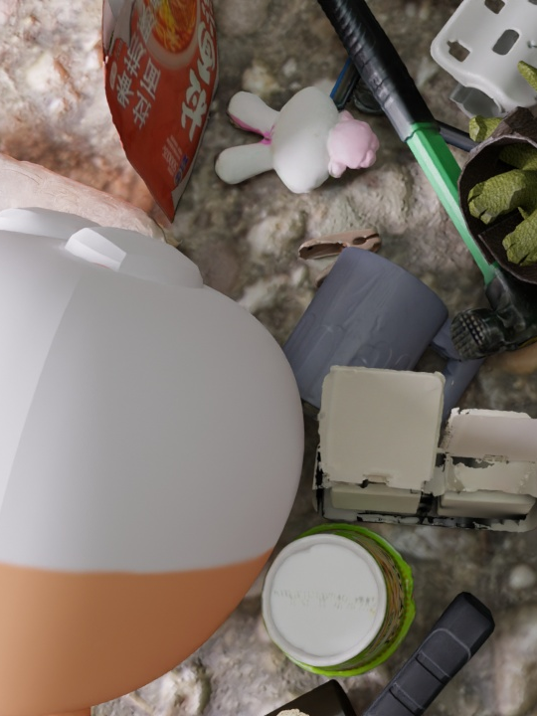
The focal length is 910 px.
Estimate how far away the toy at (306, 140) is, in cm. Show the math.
Edges: (218, 155), (376, 154)
True size: about 11.5 cm
Size in the image = sqrt((376 - 218)^2 + (155 - 154)^2) = 158 px
Distance = focal length * true size / size in the image = 910 * 11.5 / 158 = 66.2 cm
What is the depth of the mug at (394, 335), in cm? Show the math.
Edges: (308, 307), (460, 398)
True size: about 11.8 cm
Size in the image = sqrt((460 - 308)^2 + (398 - 307)^2) = 177 px
Distance = focal length * true size / size in the image = 910 * 11.8 / 177 = 60.7 cm
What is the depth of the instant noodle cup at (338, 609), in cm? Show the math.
Edges: (261, 601), (414, 601)
True size: about 9.2 cm
Size in the image = 414 - 261 = 153 px
Distance = focal length * true size / size in the image = 910 * 9.2 / 153 = 54.7 cm
